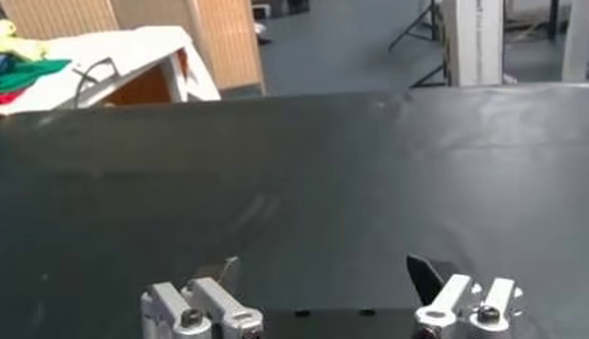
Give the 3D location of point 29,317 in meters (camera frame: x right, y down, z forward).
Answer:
(-0.201, 0.112, 0.344)

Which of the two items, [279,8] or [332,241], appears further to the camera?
[279,8]

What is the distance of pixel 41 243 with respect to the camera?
0.428m

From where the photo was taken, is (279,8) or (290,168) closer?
(290,168)

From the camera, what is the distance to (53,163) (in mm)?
582

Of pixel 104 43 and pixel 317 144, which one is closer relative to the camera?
pixel 317 144

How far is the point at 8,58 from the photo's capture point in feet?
2.964

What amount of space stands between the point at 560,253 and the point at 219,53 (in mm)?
2577

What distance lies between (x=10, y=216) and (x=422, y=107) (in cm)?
47.1

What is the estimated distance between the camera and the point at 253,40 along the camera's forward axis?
8.953ft

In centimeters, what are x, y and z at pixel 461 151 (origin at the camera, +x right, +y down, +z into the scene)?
(16.1, -1.8, 42.9)

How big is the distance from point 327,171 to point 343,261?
129 mm

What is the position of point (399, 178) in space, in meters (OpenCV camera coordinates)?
(0.096, 0.008, 0.411)

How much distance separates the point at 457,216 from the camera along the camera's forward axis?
0.350m

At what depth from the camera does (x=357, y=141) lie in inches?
19.03

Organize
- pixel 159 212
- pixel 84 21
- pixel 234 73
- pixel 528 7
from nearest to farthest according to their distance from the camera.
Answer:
pixel 159 212, pixel 84 21, pixel 234 73, pixel 528 7

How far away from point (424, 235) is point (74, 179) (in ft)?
1.338

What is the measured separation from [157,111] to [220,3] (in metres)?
1.999

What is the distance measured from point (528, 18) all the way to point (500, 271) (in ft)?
11.305

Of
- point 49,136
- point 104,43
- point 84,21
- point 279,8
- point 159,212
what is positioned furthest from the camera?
point 279,8

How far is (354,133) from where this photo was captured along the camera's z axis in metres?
0.499

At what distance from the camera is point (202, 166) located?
50.0 cm

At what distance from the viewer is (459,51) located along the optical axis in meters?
1.186
